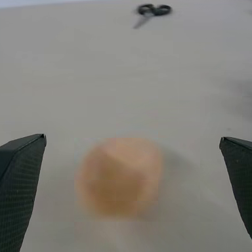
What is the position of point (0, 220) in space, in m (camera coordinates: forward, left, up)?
(0.062, 0.031, -0.023)

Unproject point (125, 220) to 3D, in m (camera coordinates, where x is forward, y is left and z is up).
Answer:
(0.122, 0.000, -0.045)

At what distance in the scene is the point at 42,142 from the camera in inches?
3.80

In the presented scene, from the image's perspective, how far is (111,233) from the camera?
0.374ft

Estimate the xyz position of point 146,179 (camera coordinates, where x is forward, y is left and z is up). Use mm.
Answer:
(151, -12, -31)

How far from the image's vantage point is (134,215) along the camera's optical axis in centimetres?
12.5

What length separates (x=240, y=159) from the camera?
0.089 meters

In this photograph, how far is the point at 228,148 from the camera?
9.9 cm

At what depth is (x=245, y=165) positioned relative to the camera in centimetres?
8.5

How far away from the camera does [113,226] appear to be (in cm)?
11.8

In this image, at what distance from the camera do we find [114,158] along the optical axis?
16.6 cm

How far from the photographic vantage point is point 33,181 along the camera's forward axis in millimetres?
86
